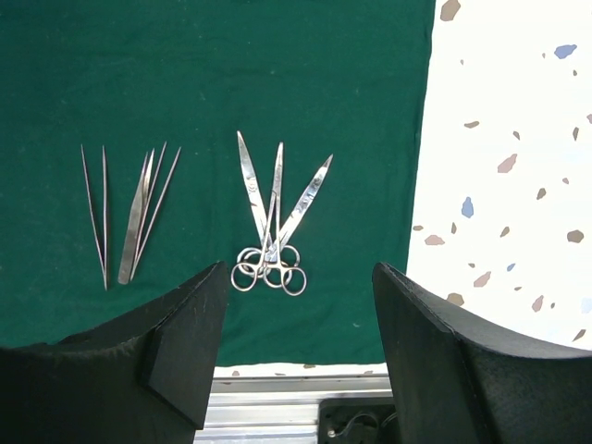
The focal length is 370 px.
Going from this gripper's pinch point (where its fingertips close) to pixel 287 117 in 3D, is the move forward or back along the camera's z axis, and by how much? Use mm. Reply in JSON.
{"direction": "forward", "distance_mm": 160}

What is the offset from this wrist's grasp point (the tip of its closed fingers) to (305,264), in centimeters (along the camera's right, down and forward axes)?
(0.4, 1.7, 20.2)

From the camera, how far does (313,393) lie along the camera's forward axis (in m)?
0.402

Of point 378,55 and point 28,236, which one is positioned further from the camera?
point 28,236

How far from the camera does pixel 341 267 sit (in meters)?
0.355

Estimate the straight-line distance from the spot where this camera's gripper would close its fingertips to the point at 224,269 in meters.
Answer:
0.030

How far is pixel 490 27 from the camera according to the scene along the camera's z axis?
11.80 inches

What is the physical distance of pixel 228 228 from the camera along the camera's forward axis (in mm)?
334

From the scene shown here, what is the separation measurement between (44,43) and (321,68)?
0.215m

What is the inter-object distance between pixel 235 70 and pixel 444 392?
0.286 metres

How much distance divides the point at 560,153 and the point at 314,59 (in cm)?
24.6

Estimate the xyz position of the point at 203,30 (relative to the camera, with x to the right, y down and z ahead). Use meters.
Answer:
(-0.078, -0.155, 0.283)

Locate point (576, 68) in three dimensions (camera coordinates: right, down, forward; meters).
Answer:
(0.240, -0.139, 0.316)

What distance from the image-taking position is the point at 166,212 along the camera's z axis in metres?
0.324

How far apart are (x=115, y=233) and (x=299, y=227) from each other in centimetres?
16.7

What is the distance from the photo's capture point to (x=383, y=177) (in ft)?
1.089

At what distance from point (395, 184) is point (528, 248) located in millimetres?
160

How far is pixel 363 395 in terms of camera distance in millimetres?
408

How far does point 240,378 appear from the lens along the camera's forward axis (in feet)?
1.275

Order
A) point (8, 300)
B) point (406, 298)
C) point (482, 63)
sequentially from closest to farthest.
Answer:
point (406, 298) < point (482, 63) < point (8, 300)

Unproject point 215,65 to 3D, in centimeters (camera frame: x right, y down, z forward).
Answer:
(-7.1, -13.1, 29.2)

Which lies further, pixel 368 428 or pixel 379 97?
pixel 368 428

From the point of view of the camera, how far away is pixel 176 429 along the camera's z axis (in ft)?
0.293

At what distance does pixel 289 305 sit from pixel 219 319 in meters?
0.233

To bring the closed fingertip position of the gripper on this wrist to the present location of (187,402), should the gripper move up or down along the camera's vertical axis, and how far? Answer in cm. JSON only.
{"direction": "down", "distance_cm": 2.9}

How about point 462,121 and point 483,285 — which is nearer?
point 462,121

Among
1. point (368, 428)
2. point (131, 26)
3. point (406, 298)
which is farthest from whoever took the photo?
point (368, 428)
